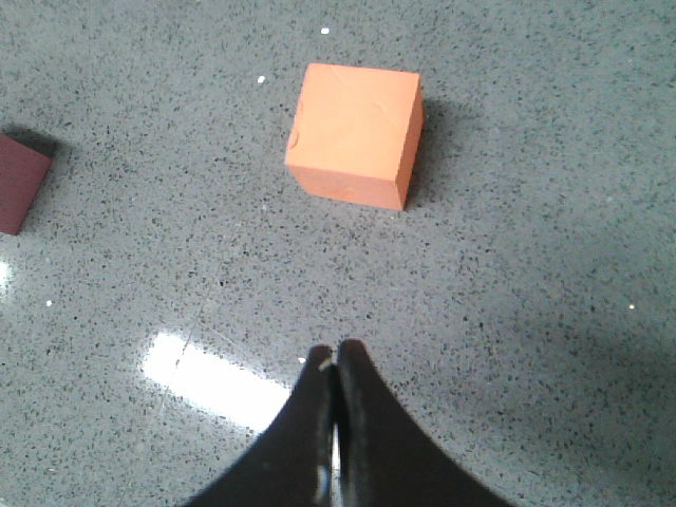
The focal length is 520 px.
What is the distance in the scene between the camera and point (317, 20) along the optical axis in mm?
358

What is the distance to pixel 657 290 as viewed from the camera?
0.281 m

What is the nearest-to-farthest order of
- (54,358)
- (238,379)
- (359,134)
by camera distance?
(359,134), (238,379), (54,358)

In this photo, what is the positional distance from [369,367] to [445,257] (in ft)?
0.708

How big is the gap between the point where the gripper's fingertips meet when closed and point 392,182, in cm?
16.1

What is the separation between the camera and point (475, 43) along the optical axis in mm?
332

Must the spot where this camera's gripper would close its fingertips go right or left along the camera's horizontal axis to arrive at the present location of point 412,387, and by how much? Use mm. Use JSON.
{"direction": "right", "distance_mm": 41}

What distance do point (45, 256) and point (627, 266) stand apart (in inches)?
14.39

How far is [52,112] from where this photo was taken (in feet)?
1.258

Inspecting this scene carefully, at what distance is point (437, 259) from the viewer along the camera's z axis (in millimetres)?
308

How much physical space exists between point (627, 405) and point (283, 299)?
0.196 m

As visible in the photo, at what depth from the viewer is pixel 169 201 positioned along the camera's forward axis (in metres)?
0.351

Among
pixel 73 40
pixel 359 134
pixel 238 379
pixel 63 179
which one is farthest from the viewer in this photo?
pixel 73 40

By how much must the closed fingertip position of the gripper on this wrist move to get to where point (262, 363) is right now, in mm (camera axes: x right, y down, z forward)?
(-47, 42, 198)

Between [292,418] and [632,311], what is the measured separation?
25.9 cm

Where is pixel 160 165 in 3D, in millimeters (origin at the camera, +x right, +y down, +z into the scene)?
(-120, -52, 358)

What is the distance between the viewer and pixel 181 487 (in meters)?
0.308

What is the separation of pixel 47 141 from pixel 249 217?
168 millimetres

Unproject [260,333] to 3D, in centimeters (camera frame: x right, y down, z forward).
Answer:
(-4.5, 5.6, 31.9)

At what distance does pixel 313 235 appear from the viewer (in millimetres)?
326

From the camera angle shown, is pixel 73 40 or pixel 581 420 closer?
pixel 581 420

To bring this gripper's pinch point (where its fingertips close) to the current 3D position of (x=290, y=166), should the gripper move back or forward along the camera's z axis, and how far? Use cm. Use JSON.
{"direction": "forward", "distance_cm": 16.0}

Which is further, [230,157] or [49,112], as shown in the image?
[49,112]

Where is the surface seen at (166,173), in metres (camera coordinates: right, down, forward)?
(-0.114, -0.046, 0.355)

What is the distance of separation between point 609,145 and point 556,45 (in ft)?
0.233

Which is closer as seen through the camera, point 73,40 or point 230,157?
point 230,157

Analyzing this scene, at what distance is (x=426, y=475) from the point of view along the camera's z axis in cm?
6.7
